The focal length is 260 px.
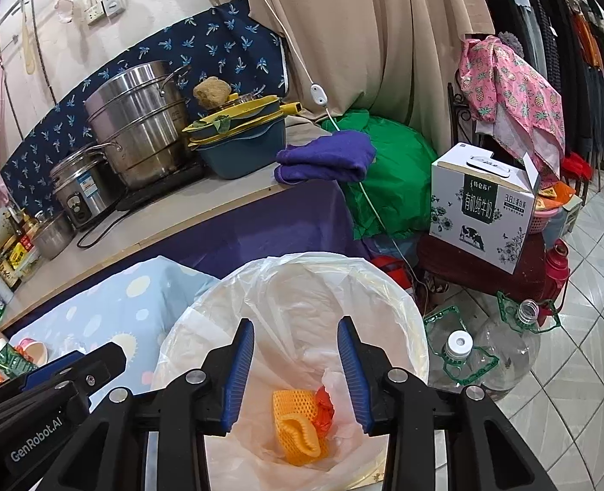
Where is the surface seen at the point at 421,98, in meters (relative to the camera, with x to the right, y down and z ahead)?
(0.430, -0.534, 0.788)

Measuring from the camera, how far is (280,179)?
451 mm

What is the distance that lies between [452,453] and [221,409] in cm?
6.9

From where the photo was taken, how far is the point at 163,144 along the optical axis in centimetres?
57.8

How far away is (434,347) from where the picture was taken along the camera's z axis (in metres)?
0.53

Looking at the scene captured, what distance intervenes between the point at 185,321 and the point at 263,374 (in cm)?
15.8

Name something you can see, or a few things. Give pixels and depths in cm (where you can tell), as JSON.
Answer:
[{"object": "orange foam net", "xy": [296, 431]}, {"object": "lined bin", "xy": [397, 298], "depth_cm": 21.9}, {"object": "red scrap", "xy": [324, 408], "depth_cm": 35.3}]

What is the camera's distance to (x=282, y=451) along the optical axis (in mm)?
308

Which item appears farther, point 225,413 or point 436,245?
point 436,245

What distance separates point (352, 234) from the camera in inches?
27.10

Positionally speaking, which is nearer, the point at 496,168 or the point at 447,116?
the point at 496,168

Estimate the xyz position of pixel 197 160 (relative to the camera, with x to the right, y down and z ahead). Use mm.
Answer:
(-273, -228, 640)

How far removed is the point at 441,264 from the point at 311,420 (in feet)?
1.74

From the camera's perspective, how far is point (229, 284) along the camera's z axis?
11.15 inches

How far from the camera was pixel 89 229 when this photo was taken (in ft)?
2.23

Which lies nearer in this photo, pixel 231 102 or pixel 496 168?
pixel 496 168

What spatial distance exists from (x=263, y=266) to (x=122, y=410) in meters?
0.24

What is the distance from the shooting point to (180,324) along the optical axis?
25.5cm
